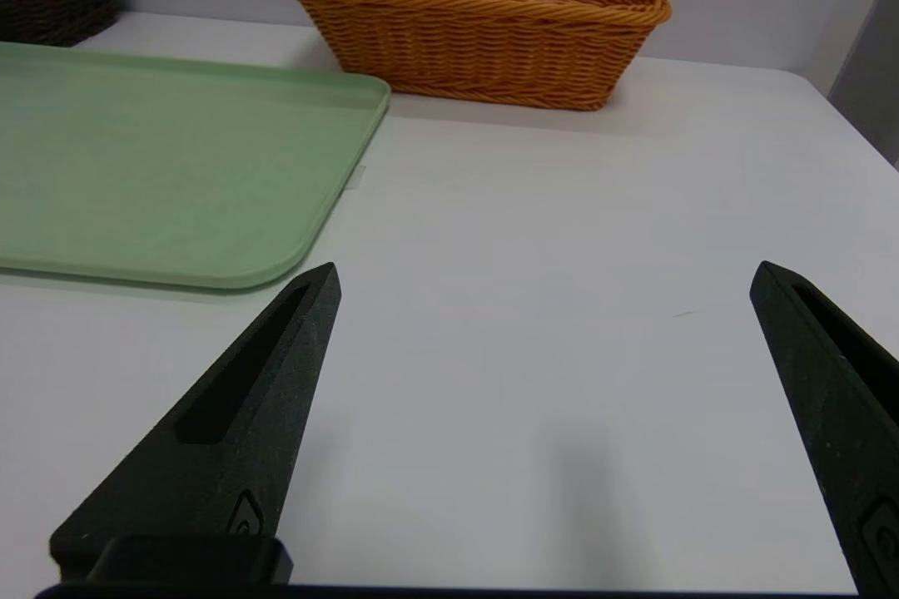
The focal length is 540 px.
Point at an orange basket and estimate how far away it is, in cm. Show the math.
Position in the image: (535, 52)
Edges: (335, 55), (633, 55)
Size in pixels = 633 − 335 = 298 px
Real size ≈ 23.8 cm
Depth = focal length × real size ÷ size in pixels = 540 × 23.8 ÷ 298 = 43.1 cm
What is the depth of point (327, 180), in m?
0.35
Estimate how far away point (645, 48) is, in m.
0.57
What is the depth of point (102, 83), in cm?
43.2
